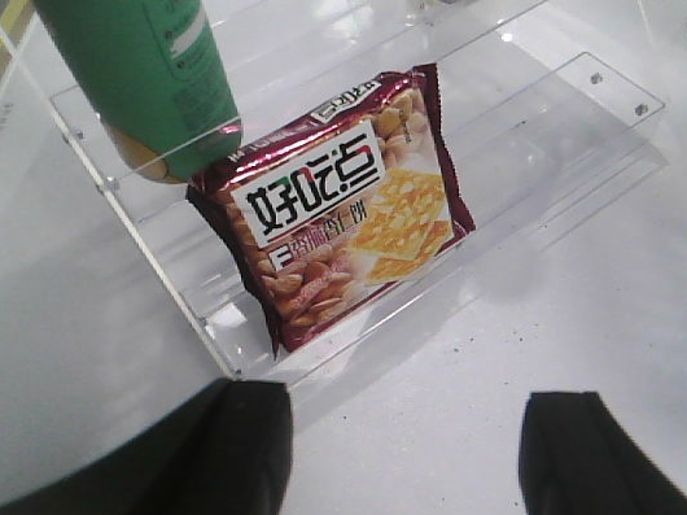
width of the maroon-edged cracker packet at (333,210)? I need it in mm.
Around 135 mm, I'd say.
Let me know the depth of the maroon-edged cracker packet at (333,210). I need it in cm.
I'd estimate 33.4 cm.
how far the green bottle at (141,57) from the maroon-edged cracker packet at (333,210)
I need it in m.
I'd say 0.112 m.
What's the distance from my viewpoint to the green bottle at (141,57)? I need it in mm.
I'd say 272 mm.
